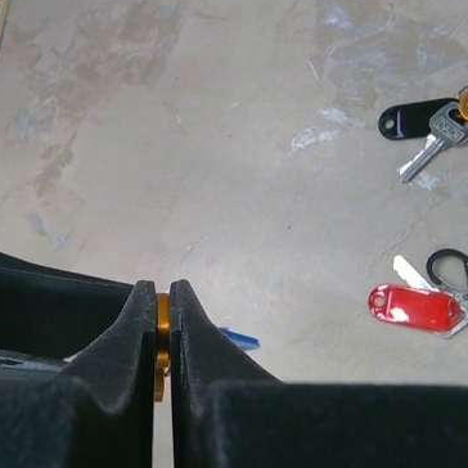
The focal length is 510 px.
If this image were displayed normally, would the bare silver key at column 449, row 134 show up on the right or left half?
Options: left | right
right
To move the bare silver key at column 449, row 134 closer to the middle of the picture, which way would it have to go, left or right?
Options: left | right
left
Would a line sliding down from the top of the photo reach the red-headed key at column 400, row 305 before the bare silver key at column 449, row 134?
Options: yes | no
no
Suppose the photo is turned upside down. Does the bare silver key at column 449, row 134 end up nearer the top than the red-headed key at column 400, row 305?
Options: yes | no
no
